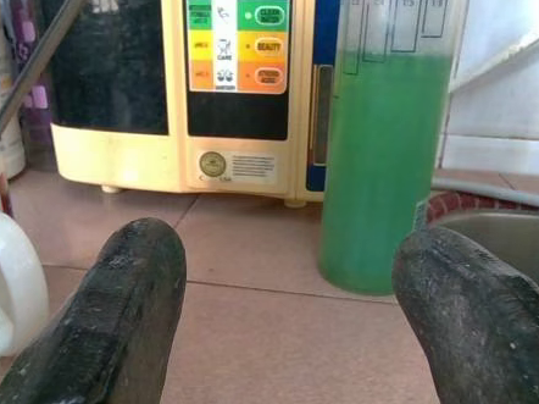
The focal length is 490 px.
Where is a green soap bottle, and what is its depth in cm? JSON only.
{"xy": [384, 125], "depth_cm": 24.4}
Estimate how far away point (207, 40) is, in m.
0.318
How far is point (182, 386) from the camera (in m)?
0.212
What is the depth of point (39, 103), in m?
0.437
